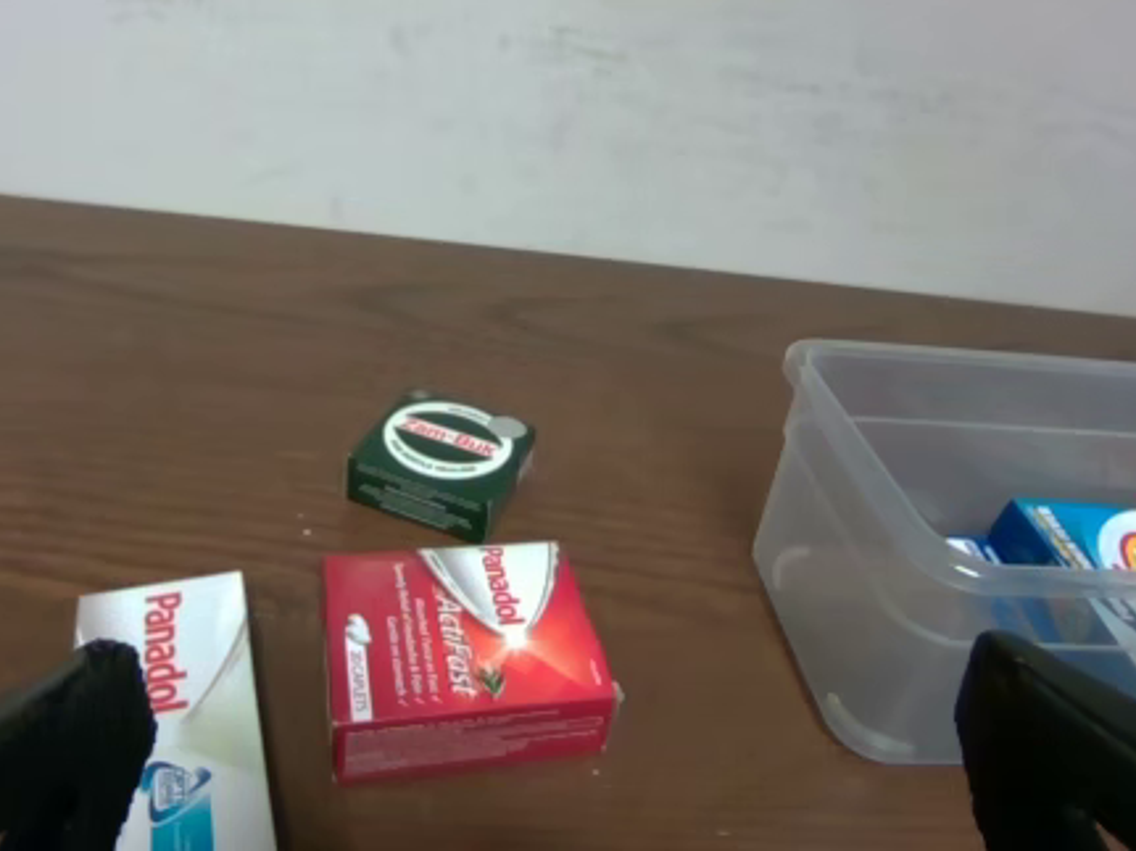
Width across the red box at (470, 683), please. Roughly is fine. Spell it out. Answer: eighty-five millimetres
For the white box at (201, 796) and the red box at (470, 683), whose distance to the camera is larger? Answer: the red box
Width across the green box at (436, 467), please. Roughly is fine. Spell it out. Answer: sixty-seven millimetres
Give an estimate of the distance between the green box at (436, 467) and the white box at (201, 796). Roughly is fine. Spell it out. Answer: one hundred sixty millimetres
What's the depth to the green box at (436, 467)? Roughly is fine. Spell it out. Answer: three hundred fifty-six millimetres
